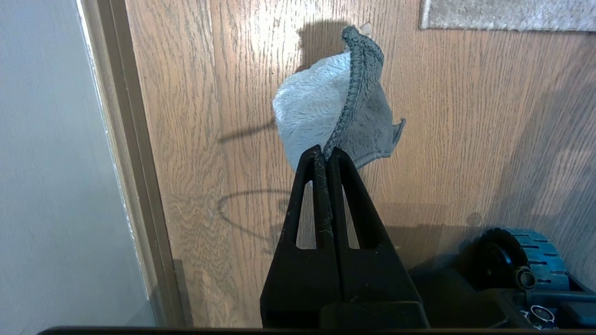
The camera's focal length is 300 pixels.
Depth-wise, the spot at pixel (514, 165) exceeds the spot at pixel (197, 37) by 2.5 inches.
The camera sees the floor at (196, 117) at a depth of 18.5 inches.
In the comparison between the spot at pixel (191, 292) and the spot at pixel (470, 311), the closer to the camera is the spot at pixel (470, 311).
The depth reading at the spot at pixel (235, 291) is 24.3 inches.
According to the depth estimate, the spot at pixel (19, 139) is 11.2 inches from the camera.
